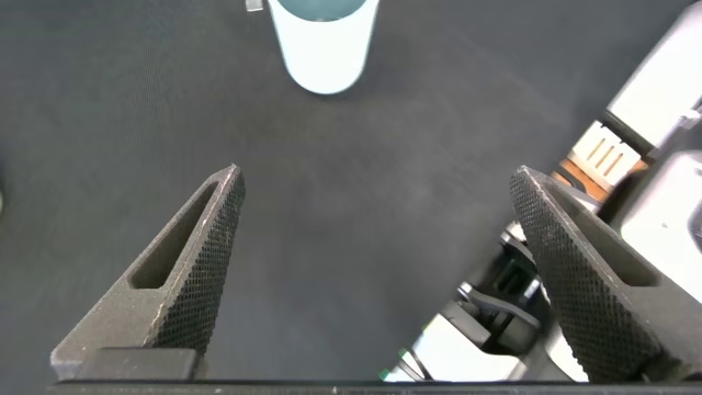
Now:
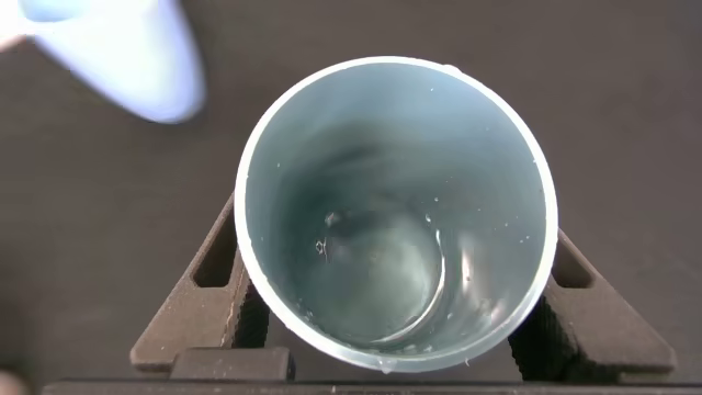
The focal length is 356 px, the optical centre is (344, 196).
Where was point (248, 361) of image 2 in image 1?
on the gripper
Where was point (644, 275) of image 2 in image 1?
[450, 63]
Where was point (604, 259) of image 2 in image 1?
[422, 54]
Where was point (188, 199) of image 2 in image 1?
[90, 39]
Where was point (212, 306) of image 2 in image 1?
on the gripper
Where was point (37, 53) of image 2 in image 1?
out of view
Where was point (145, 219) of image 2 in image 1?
[55, 59]
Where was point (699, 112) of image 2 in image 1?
out of view
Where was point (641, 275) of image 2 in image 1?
[447, 63]
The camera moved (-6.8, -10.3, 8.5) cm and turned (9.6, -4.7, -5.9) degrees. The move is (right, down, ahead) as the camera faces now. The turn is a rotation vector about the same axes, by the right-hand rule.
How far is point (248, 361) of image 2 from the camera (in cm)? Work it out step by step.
In image 1: it moves with the camera, so can't triangulate
Estimated depth ≈ 6.4 cm
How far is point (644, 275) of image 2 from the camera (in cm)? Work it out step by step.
In image 1: (450, 63)
Lens distortion: small
With the camera's turn undone = (450, 63) rotated by (-9.6, 4.7, 5.9) degrees = (487, 137)
Disparity in x = 487 − 644 = -157 px
Pixels from centre = 487 − 344 = 143 px
Depth = (focal length × move right − pixels from centre × move ahead) / disparity = (356 × (-6.8) − 143 × 8.5) / (-157) = (-2420.8 − 1215.5) / (-157) = -3636.3 / (-157) = 23.2 cm
